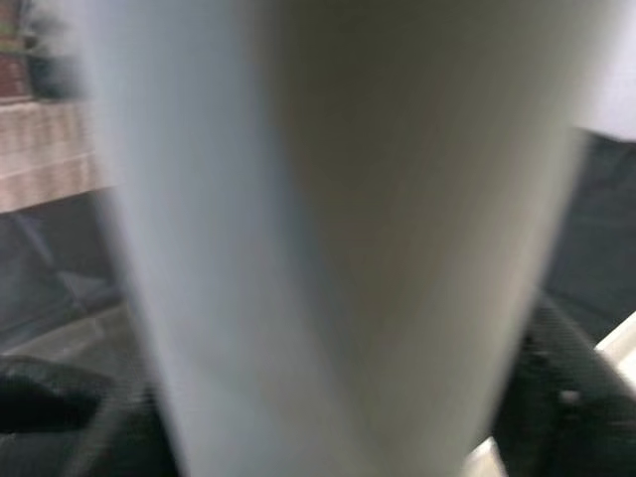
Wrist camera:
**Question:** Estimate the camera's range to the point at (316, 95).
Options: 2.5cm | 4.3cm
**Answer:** 4.3cm

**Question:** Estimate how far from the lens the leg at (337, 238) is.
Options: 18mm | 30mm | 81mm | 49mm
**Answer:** 49mm

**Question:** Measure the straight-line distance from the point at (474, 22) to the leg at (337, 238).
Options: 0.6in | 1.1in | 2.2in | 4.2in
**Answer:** 1.1in

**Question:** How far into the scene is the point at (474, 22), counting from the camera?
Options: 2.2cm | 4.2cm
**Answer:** 4.2cm

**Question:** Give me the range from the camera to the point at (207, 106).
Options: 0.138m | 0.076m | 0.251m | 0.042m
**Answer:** 0.042m

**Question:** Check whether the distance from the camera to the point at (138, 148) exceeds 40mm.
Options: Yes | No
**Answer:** Yes

